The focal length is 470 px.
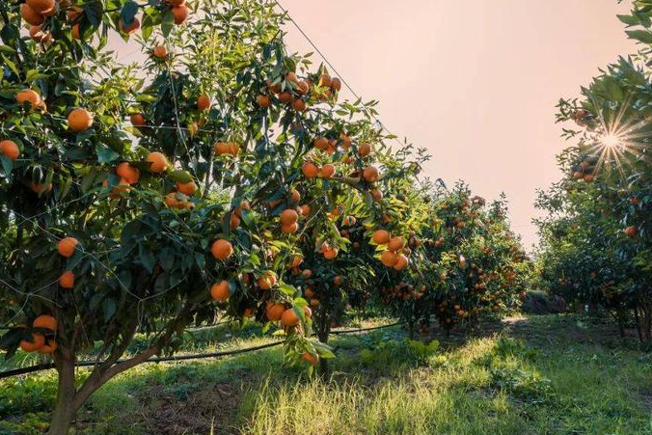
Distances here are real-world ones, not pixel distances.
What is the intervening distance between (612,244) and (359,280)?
3401 mm

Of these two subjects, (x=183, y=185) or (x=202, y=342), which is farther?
(x=202, y=342)

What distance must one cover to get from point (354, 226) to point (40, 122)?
3.59m

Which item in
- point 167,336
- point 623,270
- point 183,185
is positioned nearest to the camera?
point 183,185

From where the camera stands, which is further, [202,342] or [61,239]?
[202,342]

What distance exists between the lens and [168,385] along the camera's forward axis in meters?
5.46

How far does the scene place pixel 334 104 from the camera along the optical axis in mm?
2928

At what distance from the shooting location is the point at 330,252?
2.96 m

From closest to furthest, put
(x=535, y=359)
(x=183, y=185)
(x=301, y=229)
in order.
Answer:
1. (x=183, y=185)
2. (x=301, y=229)
3. (x=535, y=359)

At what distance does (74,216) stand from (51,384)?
3.05 m

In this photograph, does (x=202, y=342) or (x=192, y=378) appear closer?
(x=192, y=378)

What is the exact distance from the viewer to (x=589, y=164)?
3103mm

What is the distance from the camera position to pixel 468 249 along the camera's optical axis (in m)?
8.10

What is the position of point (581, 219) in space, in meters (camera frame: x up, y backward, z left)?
(-0.03, -8.26, -4.45)

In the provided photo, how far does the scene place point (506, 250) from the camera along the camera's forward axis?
29.0 feet

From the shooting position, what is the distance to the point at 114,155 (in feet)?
5.62

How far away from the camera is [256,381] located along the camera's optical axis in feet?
18.6

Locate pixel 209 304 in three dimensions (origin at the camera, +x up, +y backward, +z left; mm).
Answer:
(-448, -2480, 602)

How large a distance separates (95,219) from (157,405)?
8.89 feet

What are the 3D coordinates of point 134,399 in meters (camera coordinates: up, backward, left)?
(-1.76, -4.67, 1.85)

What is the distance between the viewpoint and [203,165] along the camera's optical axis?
289 centimetres

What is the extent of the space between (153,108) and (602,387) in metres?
5.48

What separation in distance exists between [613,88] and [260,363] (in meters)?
5.77
